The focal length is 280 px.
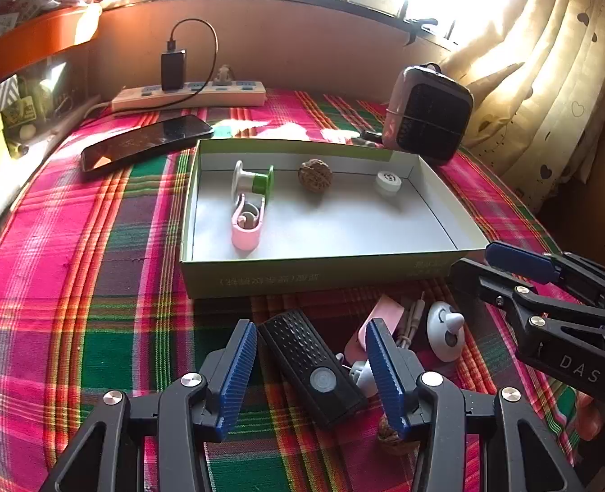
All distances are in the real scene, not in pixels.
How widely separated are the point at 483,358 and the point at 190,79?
0.646 metres

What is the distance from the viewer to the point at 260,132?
0.330 meters

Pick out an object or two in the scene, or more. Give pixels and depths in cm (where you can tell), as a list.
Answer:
- plaid tablecloth [62, 317]
- black remote-looking bar [312, 370]: 12.7 cm

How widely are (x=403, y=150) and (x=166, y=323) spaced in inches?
13.65

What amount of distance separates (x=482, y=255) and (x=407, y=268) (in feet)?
0.276

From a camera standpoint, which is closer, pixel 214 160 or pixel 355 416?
pixel 355 416

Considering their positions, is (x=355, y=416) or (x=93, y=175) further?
(x=93, y=175)

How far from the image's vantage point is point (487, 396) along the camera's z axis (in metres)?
0.062

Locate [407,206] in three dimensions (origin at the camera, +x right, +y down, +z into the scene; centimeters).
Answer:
(11.0, -4.2, 27.5)

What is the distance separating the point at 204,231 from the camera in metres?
0.200

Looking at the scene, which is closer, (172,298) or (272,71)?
(172,298)

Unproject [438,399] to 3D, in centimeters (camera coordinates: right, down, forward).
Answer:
(3.7, 4.2, 6.1)

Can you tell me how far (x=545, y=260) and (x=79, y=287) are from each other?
319mm

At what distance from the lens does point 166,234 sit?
0.195 meters

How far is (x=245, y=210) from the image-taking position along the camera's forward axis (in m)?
0.211

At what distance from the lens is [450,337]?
0.512 feet

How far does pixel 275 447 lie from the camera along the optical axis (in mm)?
114

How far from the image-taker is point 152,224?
0.200m
